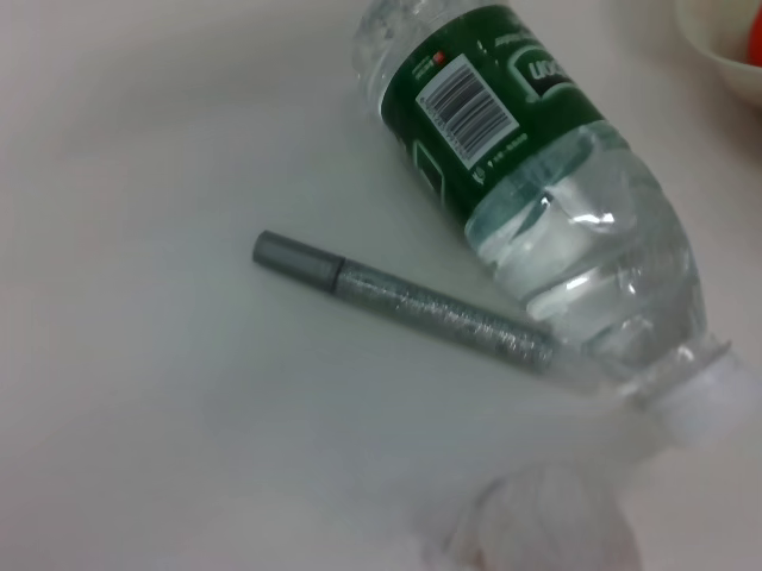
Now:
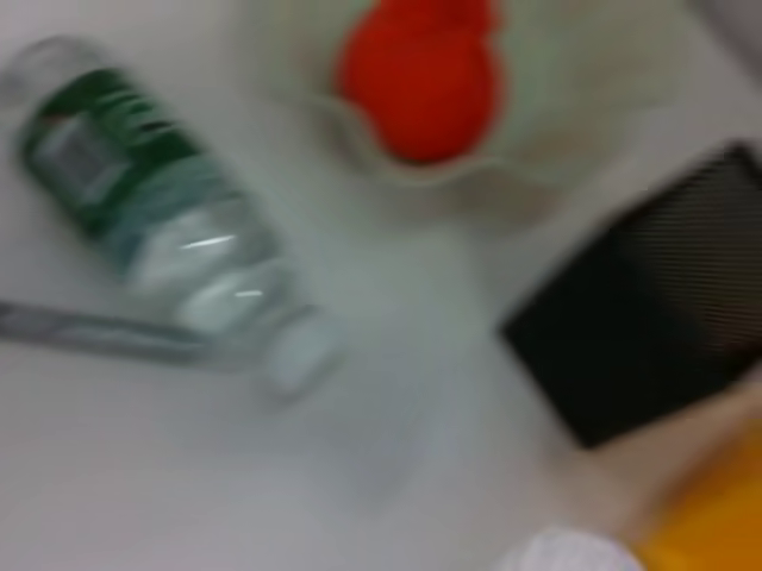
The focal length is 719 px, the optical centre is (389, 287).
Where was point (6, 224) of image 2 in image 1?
[343, 169]
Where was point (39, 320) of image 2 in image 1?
[368, 285]
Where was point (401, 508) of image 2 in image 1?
out of view
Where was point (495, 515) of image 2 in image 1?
out of view
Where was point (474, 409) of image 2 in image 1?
out of view
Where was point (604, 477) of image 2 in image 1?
out of view
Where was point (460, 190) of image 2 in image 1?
out of view
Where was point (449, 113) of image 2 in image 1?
out of view
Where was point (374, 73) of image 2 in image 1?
out of view
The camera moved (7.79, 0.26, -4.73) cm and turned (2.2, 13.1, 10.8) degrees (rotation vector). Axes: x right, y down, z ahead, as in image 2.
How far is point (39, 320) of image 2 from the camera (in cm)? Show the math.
In image 1: (368, 285)
Lens distortion: small
With the camera's turn undone = (368, 285) rotated by (-2.2, -13.1, -10.8) degrees = (203, 333)
Parallax in x = 203 − 39 = 164 px
Pixels from centre = 203 − 389 = -186 px
Depth = (focal length × move right − pixels from centre × move ahead) ÷ parallax = (719 × 7.79 − (-186) × (-4.73)) ÷ 164 = (5601.01 − 879.78) ÷ 164 = 4721.23 ÷ 164 = 28.8 cm
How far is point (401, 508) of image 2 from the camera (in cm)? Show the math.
In image 1: out of view, so can't triangulate
Depth by eye ≈ 29.7 cm
